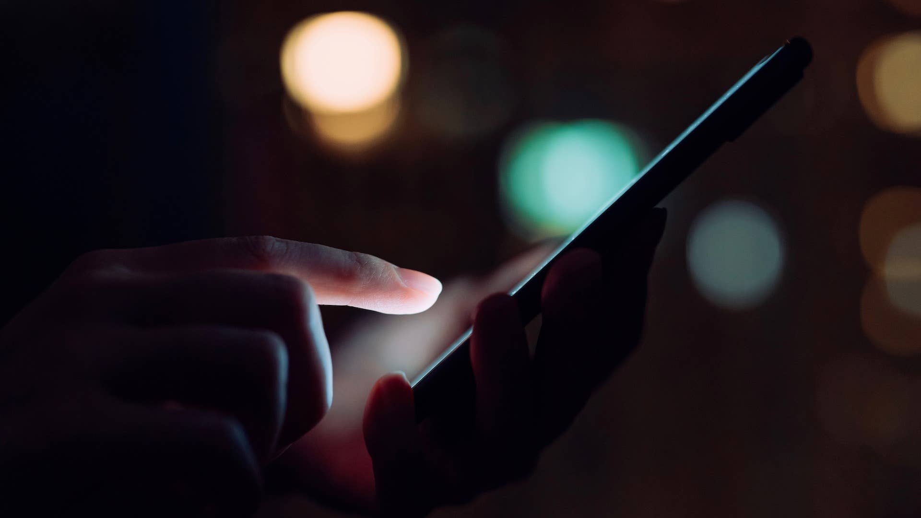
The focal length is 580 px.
Can you estimate how long the smartphone at [626, 208] is? Answer in cm. Answer in a sentence.
In the real world, the longest dimension of the smartphone at [626, 208] is about 14.5 cm.
